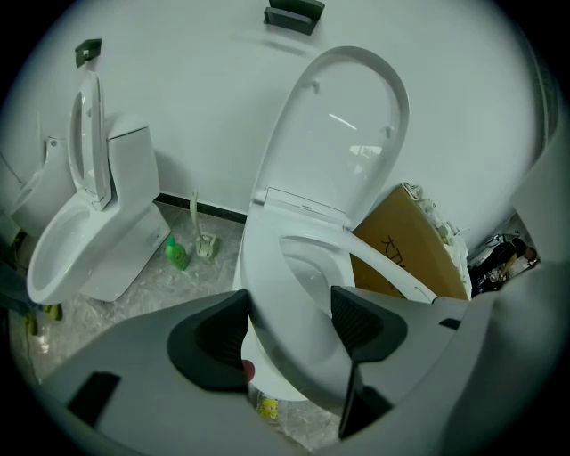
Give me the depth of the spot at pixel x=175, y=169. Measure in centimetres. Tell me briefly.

Estimated at 59.0 cm.

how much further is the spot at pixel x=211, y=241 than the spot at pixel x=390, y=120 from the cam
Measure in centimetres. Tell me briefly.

Around 35.6 cm, I think.

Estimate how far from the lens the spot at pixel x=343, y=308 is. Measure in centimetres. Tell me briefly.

About 7.4 cm from the camera.

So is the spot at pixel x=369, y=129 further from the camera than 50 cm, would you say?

no

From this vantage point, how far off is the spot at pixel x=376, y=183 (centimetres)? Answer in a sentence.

The depth is 39.0 cm.

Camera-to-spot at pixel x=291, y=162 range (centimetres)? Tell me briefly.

About 37.4 cm.

